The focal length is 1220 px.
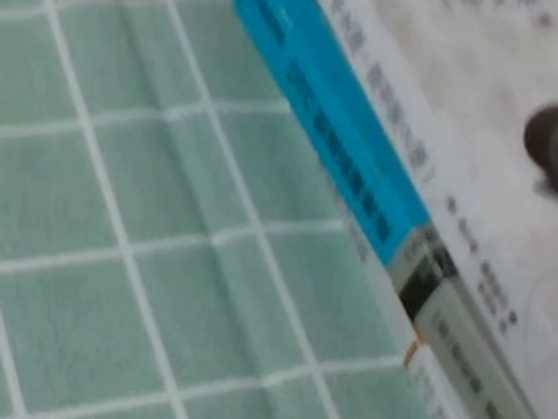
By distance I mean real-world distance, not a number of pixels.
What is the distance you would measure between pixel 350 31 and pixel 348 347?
72 mm

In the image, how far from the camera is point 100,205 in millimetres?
289

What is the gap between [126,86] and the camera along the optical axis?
31.1 centimetres

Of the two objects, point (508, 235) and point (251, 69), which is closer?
point (508, 235)

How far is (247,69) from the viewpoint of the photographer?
12.78 inches

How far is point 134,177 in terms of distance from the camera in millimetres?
296

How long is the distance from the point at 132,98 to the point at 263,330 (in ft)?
0.23

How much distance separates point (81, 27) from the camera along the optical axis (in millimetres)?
318

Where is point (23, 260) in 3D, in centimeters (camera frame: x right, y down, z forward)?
(-5.8, 1.1, 27.5)

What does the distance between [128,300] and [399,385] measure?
65mm

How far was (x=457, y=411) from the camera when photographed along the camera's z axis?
0.27 metres

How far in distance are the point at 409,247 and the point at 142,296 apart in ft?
0.20

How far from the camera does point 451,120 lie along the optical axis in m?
0.25

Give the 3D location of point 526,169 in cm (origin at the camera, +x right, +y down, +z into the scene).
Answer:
(4.7, -0.7, 24.5)

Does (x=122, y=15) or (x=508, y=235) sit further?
(x=122, y=15)

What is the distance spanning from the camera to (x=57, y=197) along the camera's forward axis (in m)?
0.29

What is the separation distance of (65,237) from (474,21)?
101mm

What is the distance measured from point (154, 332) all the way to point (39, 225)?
0.124 feet

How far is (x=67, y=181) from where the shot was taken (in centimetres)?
29.0

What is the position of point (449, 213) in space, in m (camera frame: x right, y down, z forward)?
(0.033, 0.001, 0.242)
